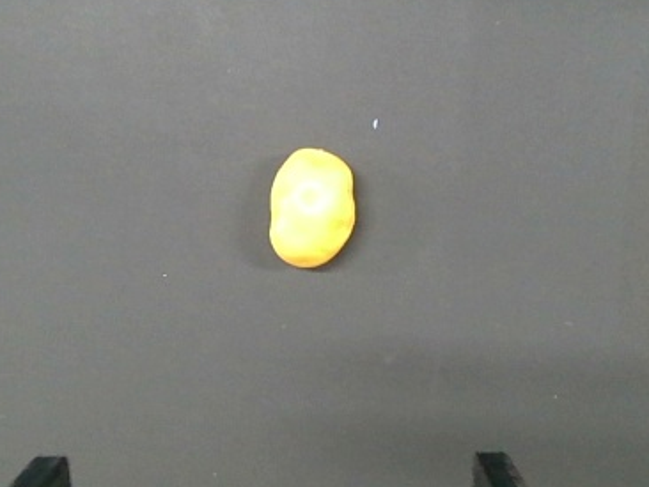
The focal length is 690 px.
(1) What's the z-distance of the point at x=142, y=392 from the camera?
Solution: Estimated at 603 millimeters.
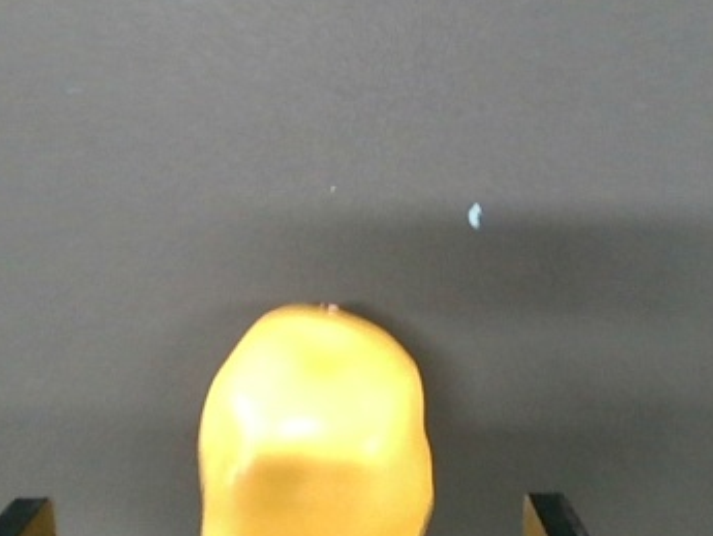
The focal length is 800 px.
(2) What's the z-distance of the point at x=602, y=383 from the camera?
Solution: Estimated at 254 millimeters.
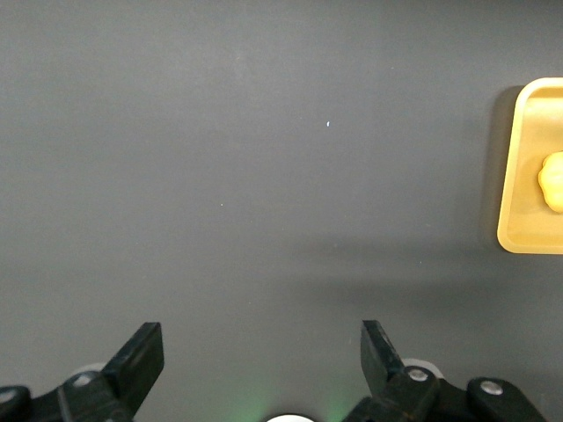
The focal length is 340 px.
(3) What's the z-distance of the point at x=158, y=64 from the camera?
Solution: Estimated at 538 millimeters.
